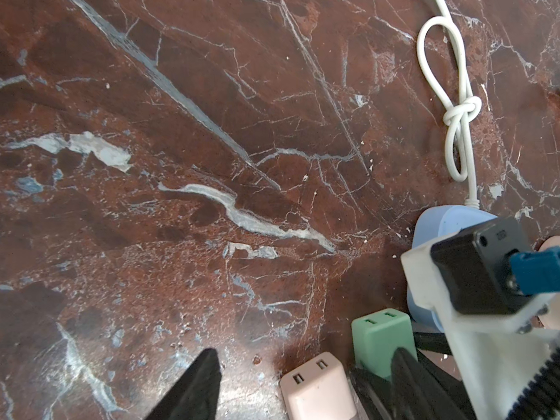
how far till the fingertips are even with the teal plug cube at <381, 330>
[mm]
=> Around 78 millimetres.
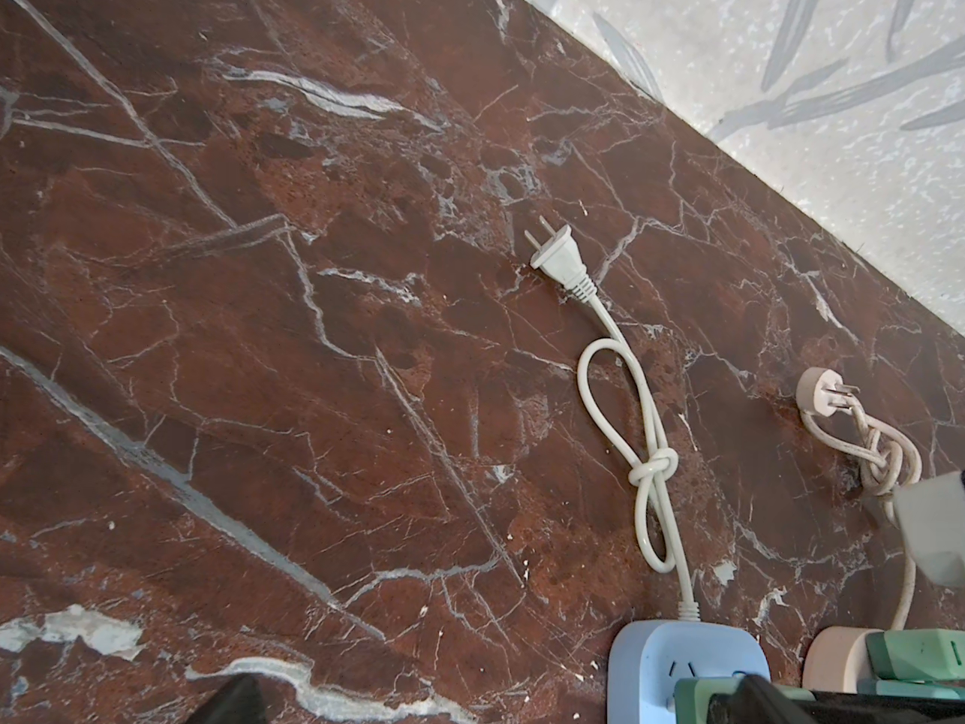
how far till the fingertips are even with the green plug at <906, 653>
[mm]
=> Around 157 millimetres.
